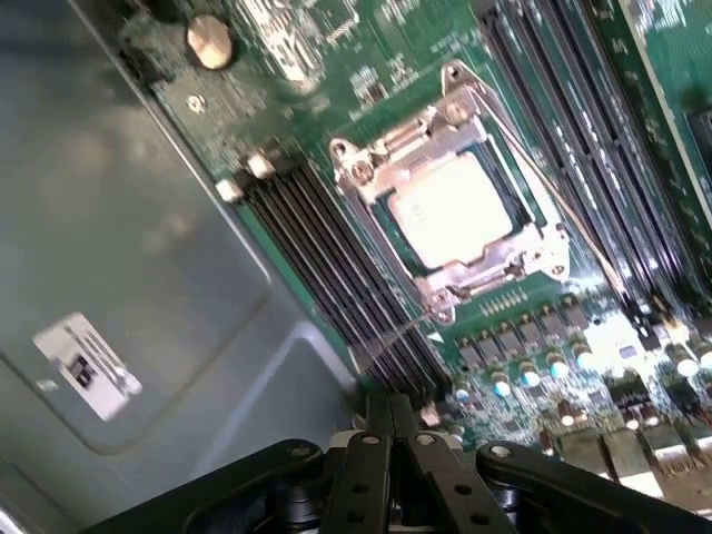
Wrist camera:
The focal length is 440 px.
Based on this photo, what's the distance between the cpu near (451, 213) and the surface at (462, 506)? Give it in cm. 13.1 centimeters
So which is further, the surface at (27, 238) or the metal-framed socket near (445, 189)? the metal-framed socket near (445, 189)
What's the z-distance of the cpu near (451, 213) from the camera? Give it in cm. 18.7 centimeters
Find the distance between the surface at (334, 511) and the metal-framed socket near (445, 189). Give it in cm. 13.8 centimeters
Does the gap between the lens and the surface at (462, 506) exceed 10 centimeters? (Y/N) N
